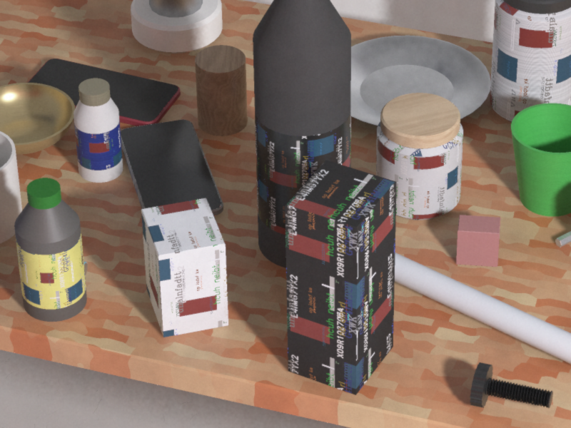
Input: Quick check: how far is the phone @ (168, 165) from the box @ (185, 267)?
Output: 0.9 feet
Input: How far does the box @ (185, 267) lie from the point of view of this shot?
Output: 6.3 feet
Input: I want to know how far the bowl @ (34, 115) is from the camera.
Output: 7.3 feet
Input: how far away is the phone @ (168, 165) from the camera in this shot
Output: 7.1 feet
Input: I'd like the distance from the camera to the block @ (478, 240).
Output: 6.6 feet
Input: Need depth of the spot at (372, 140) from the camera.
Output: 7.2 feet
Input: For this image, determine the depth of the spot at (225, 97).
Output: 7.1 feet
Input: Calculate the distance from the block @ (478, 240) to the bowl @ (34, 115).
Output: 1.7 feet
